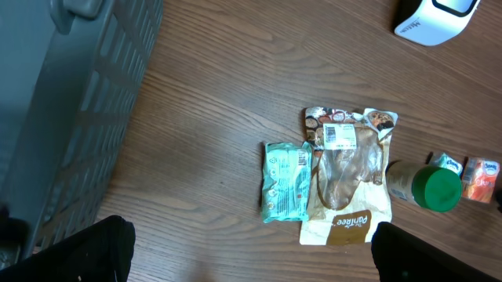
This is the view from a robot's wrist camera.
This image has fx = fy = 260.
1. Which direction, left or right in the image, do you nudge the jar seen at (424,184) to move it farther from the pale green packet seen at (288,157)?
Right.
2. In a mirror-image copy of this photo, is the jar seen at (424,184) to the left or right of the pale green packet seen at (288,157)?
Left.
